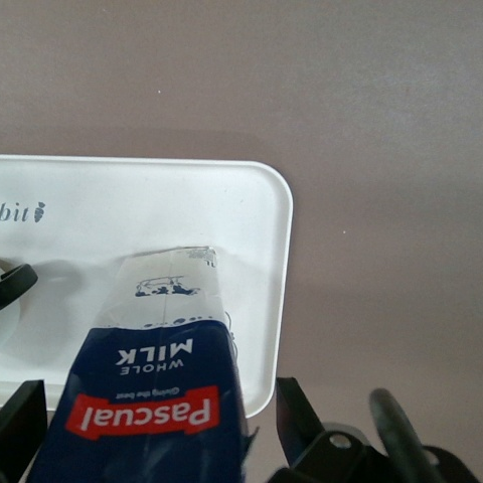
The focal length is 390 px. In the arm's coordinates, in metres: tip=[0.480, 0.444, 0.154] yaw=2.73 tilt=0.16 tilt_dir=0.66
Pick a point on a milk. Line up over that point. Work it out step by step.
Milk: at (154, 387)
Going straight down, the gripper lands at: (186, 268)
Gap right in the picture ≈ 0.002 m
Gap up in the picture ≈ 0.020 m (measured parallel to the ground, though from here the point appears below the landing spot)
Picture right, in the arm's axes = (cos(yaw), sin(yaw)) = (cos(2.73), sin(2.73)) = (-0.916, 0.400)
Picture up, in the arm's axes = (-sin(yaw), cos(yaw)) = (-0.400, -0.916)
Move = gap right · picture right + gap up · picture up = 0.002 · (-0.916, 0.400) + 0.020 · (-0.400, -0.916) = (-0.010, -0.018) m
New position = tip + move = (0.480, 0.444) + (-0.010, -0.018) = (0.470, 0.426) m
Length of the move = √((-0.010)² + (-0.018)²) = 0.021 m
Lined up to begin with (within 0.02 m)? 0.021 ≥ 0.02, so no
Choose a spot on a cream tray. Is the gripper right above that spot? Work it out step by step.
Cream tray: at (114, 201)
Going straight down, the gripper lands at: (186, 268)
Gap right in the picture ≈ -0.054 m
Gap up in the picture ≈ 0.055 m
Picture right, in the arm's axes = (cos(yaw), sin(yaw)) = (cos(2.73), sin(2.73)) = (-0.916, 0.400)
Picture up, in the arm's axes = (-sin(yaw), cos(yaw)) = (-0.400, -0.916)
Move = gap right · picture right + gap up · picture up = -0.054 · (-0.916, 0.400) + 0.055 · (-0.400, -0.916) = (0.027, -0.072) m
New position = tip + move = (0.480, 0.444) + (0.027, -0.072) = (0.507, 0.372) m
Length of the move = √(0.027² + (-0.072)²) = 0.077 m
Lined up (within 0.02 m)? 0.077 ≥ 0.02, so no
